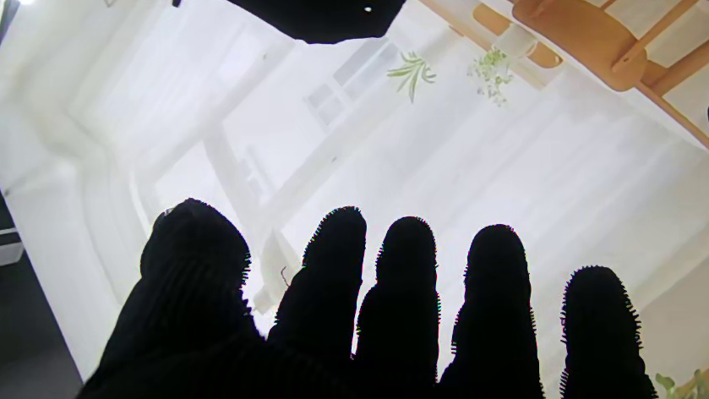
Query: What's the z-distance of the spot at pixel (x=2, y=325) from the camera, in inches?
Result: roughly 108.9 inches
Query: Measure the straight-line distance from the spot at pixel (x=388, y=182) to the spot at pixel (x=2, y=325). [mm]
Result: roughly 3064 millimeters
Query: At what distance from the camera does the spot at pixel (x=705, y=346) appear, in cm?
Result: roughly 37.8 centimeters
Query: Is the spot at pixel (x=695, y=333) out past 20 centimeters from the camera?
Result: yep
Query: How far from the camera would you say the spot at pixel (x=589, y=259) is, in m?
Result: roughly 0.436 meters
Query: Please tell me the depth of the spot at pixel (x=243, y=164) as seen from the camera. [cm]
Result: roughly 72.2 centimeters
